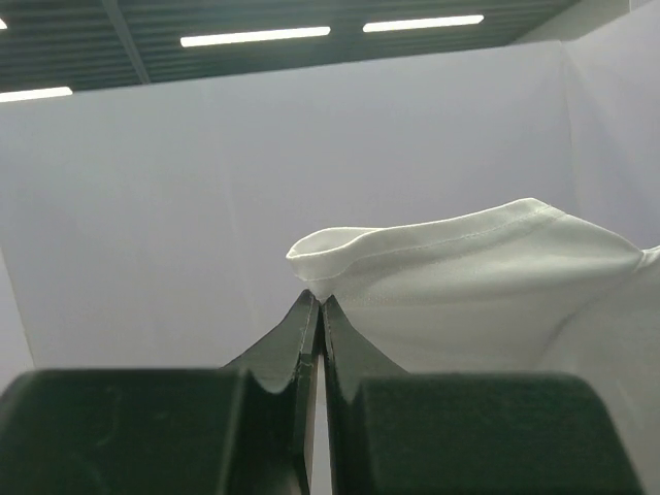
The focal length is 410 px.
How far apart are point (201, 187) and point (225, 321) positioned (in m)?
0.28

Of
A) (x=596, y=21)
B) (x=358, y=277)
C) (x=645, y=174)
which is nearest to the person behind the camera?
(x=358, y=277)

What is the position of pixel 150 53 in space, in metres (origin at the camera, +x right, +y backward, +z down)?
(-1.294, -3.017, -1.492)

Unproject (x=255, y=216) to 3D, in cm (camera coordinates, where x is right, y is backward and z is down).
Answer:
(-13.7, -83.4, -7.2)

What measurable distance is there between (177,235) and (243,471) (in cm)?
82.4

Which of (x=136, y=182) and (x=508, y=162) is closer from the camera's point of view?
(x=136, y=182)

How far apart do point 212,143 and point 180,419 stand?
842mm

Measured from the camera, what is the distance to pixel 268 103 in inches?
32.68

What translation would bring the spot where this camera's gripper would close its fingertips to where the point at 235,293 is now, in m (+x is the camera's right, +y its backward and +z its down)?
(-0.176, -0.684, 0.069)

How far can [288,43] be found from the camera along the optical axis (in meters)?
3.26

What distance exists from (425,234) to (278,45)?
3524 mm

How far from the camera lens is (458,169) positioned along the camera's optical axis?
2.994ft

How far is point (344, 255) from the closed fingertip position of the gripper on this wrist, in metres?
0.02

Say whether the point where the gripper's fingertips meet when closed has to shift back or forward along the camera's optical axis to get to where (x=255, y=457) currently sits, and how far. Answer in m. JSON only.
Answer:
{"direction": "back", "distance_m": 0.106}

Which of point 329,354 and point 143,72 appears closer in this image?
point 329,354

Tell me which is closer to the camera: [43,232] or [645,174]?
[43,232]

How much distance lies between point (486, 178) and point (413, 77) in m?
0.28

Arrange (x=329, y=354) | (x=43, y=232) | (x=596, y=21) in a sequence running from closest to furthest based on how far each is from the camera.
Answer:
(x=329, y=354), (x=43, y=232), (x=596, y=21)

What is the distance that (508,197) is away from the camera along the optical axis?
93.9 centimetres

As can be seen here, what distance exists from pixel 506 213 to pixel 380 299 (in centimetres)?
6.6

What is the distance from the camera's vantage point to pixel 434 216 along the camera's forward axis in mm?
900

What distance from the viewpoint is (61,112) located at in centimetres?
76.5

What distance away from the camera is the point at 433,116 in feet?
2.95

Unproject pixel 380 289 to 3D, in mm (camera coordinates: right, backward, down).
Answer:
(23, -161, 15)

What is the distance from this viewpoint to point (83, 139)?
773mm

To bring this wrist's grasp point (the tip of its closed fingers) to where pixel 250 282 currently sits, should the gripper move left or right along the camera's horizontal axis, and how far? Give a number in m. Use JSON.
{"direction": "left", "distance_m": 0.147}

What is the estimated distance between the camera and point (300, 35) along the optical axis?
10.608ft
